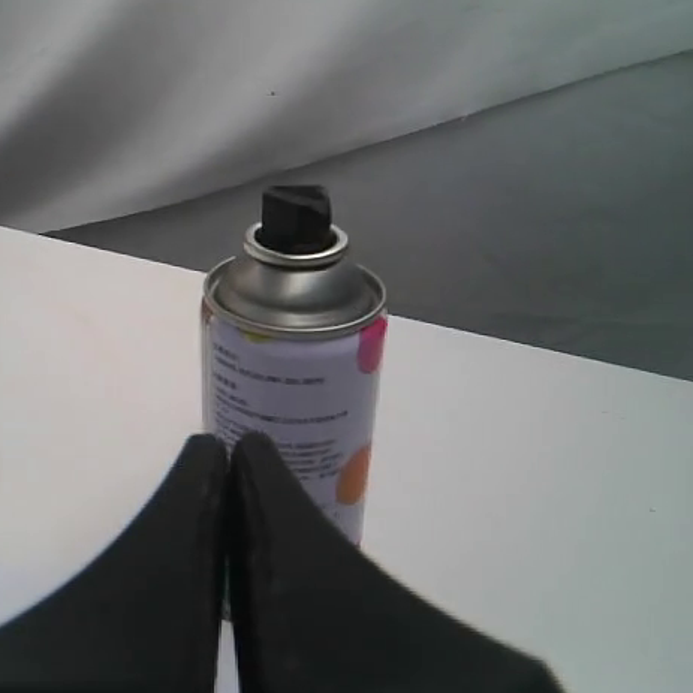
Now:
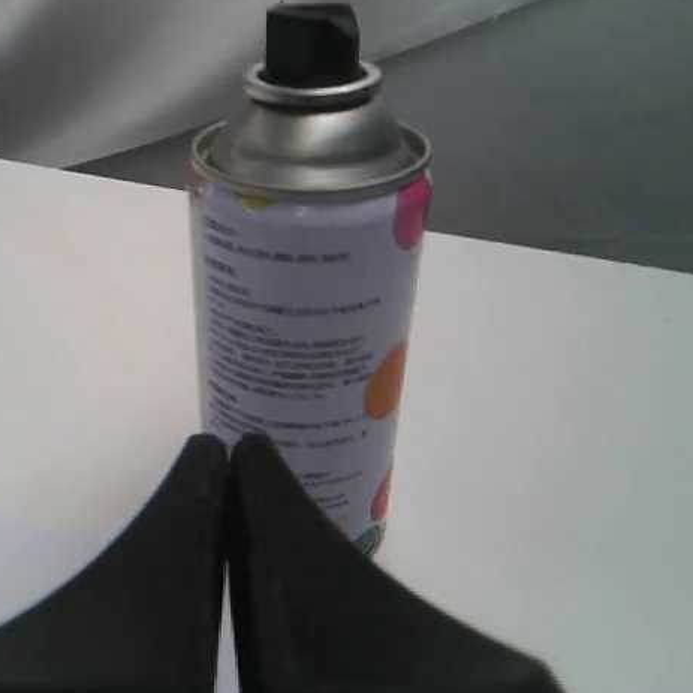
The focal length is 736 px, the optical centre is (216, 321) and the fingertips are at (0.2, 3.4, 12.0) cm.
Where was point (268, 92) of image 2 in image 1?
[263, 253]
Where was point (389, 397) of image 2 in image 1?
[357, 487]
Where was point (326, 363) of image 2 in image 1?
[306, 460]
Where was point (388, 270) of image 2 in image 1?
[353, 390]
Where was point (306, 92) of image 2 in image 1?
[291, 256]
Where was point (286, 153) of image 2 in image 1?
[277, 300]
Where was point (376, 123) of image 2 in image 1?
[344, 278]
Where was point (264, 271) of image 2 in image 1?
[259, 389]
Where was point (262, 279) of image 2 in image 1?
[258, 394]
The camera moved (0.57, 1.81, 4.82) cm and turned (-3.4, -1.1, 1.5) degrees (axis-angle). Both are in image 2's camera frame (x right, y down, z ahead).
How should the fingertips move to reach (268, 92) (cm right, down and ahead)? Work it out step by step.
In image 1: (263, 253)
Lens distortion: small
With the camera's turn undone = (263, 253) rotated by (3.4, 1.1, -1.5) degrees = (275, 207)
Shift in y = 207 - 92 = 115 px
Pixels from centre = 207 - 321 = -114 px
Depth = (focal length * move down - pixels from centre * move ahead) / shift = (736 * 1.81 - (-114) * 4.82) / 115 = (1332.16 - (-549.48)) / 115 = 1881.64 / 115 = 16.4 cm
Right of the camera = (x - centre x) * depth / focal length = (268 - 216) * 16.4 / 736 = 1.2 cm
Down from the camera = (y - centre y) * depth / focal length = (92 - 321) * 16.4 / 736 = -5.1 cm
From the fingertips = (right, down, depth) - fingertips = (1.2, -5.1, 16.4) - (0.2, 3.4, 12.0) = (1.0, -8.5, 4.4) cm
Between the fingers? no
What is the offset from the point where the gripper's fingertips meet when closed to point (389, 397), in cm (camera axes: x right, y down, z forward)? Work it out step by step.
In image 1: (357, 487)
Lens distortion: small
With the camera's turn undone = (357, 487) rotated by (3.4, 1.1, -1.5) degrees = (374, 438)
Shift in y = 438 - 397 = 41 px
Pixels from centre = 438 - 321 = 117 px
Depth = (focal length * move down - pixels from centre * move ahead) / shift = (736 * 1.81 - 117 * 4.82) / 41 = (1332.16 - 563.94) / 41 = 768.22 / 41 = 18.7 cm
Right of the camera = (x - centre x) * depth / focal length = (389 - 216) * 18.7 / 736 = 4.4 cm
Down from the camera = (y - centre y) * depth / focal length = (397 - 321) * 18.7 / 736 = 1.9 cm
From the fingertips = (right, down, depth) - fingertips = (4.4, 1.9, 18.7) - (0.2, 3.4, 12.0) = (4.2, -1.5, 6.7) cm
Between the fingers? no
